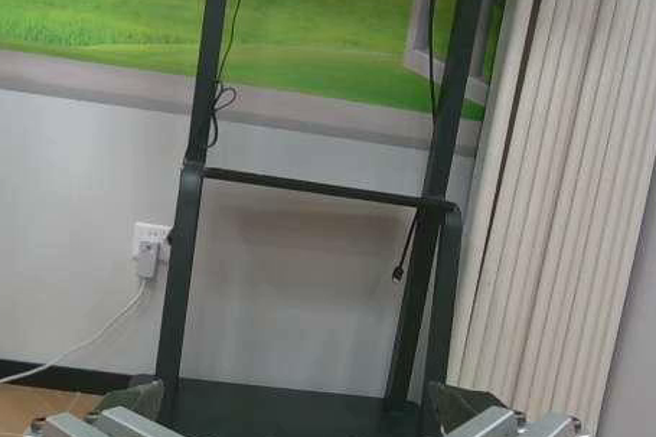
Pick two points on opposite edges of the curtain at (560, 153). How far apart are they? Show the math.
Actual size: about 35.5 cm
Opposite edges: (490, 138), (650, 173)
Size in pixels = sqrt((650 - 490)^2 + (173 - 138)^2) = 164 px
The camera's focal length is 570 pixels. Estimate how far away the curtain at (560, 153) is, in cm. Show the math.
Distance = focal length * actual size / size in pixels = 570 * 35.5 / 164 = 123.4 cm
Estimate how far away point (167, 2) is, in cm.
123.1
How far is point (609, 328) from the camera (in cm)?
124.2
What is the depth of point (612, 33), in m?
1.142
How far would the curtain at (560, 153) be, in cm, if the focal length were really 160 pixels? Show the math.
Distance = focal length * actual size / size in pixels = 160 * 35.5 / 164 = 34.6 cm
